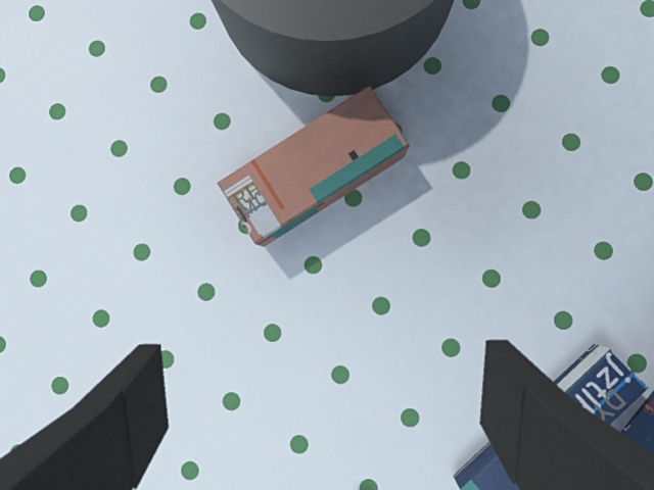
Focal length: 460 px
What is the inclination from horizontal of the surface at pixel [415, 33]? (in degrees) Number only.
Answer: 90
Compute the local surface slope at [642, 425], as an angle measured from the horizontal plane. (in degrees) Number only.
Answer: 90
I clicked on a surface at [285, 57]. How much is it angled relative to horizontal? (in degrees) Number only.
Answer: 90
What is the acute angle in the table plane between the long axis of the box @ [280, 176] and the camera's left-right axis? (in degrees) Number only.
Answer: 32
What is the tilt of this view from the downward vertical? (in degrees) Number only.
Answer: 5
